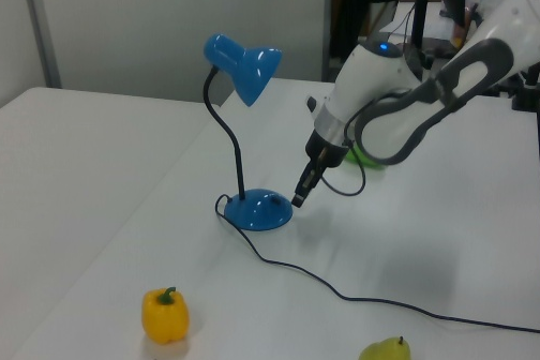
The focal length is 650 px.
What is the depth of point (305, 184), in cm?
119.9
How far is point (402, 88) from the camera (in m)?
1.064
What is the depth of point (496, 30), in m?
0.907
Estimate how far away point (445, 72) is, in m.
0.937
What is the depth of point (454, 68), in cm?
92.9
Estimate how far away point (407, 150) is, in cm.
100.8
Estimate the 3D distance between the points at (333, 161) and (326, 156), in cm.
1.7
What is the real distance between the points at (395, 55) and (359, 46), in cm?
6.1
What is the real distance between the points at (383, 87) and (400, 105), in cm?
10.2
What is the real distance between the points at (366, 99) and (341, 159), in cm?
13.8
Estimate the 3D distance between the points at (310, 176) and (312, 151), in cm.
4.6
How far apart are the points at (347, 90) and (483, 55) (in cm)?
23.8
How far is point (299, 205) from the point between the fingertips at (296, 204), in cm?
1.2
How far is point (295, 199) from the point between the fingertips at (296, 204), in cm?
2.3
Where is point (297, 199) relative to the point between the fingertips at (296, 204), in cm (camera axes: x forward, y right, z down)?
-2.4, 0.0, -0.7
